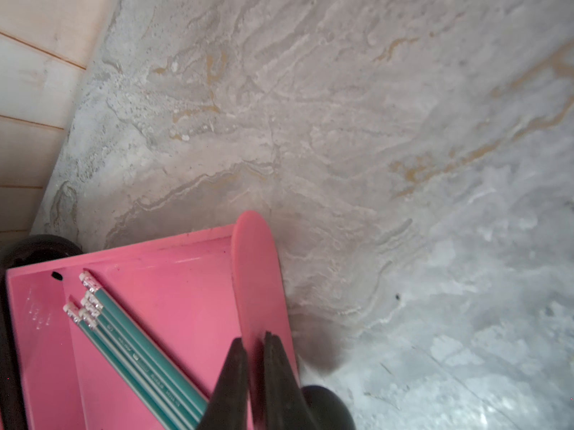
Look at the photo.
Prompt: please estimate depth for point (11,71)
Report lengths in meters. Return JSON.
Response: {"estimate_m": 0.161}

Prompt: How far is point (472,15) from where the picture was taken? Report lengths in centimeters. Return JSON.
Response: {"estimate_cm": 10.1}

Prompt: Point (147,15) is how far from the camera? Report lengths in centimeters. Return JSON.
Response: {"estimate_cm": 14.6}

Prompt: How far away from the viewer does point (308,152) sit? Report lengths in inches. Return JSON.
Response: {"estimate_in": 4.8}

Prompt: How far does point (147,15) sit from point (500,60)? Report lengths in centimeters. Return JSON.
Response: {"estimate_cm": 18.8}

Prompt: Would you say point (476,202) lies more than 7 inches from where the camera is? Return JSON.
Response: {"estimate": false}

